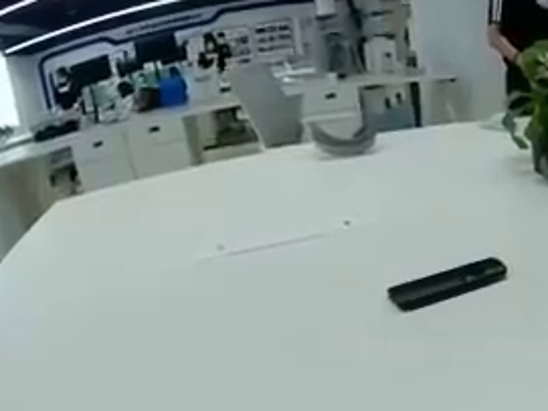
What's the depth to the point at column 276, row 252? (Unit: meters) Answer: 0.627
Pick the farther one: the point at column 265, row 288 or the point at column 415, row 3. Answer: point at column 415, row 3
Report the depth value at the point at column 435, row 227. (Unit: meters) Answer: 0.611
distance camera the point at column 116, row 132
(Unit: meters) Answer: 2.681
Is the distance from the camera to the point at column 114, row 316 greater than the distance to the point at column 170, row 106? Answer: No
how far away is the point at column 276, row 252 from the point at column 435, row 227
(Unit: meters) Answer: 0.244
